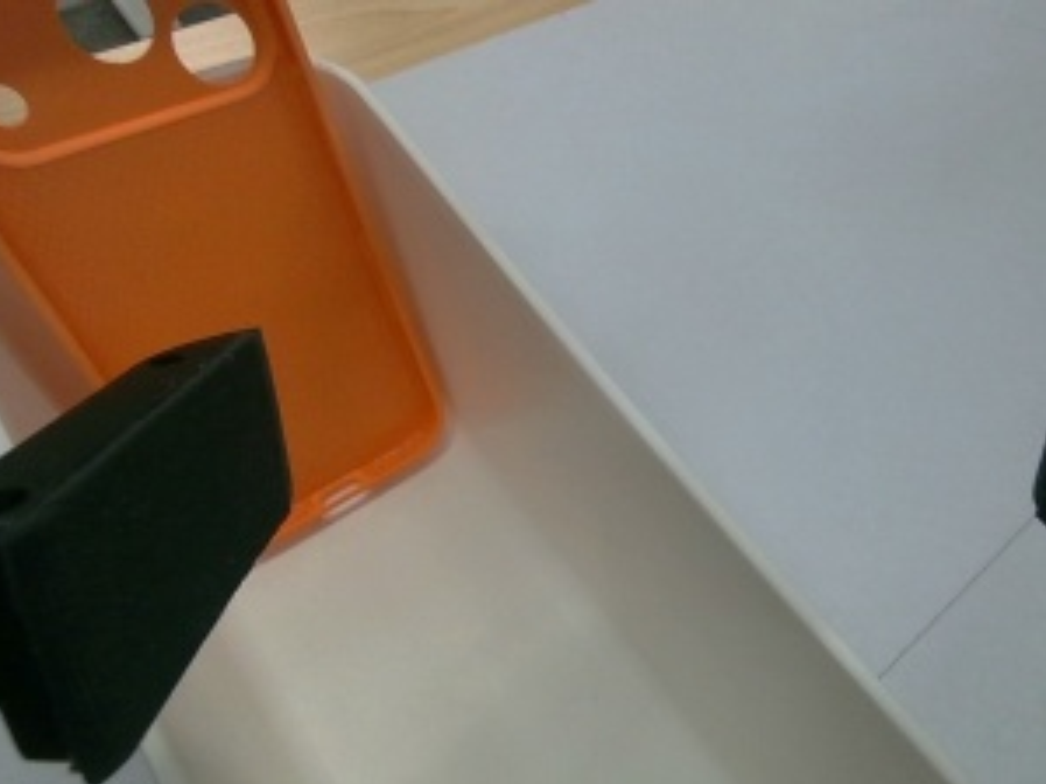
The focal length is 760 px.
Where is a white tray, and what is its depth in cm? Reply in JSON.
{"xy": [523, 663], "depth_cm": 20.7}
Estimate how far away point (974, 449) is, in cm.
26.7
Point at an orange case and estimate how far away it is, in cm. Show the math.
Pixel: (166, 208)
Endpoints: (28, 298), (326, 130)
Size in pixels = √((326 - 28)² + (298 - 130)²) = 342 px
Actual size ≈ 7.4 cm
Depth = focal length · actual size / size in pixels = 760 · 7.4 / 342 = 16.4 cm
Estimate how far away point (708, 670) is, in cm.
17.8
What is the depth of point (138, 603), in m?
0.07
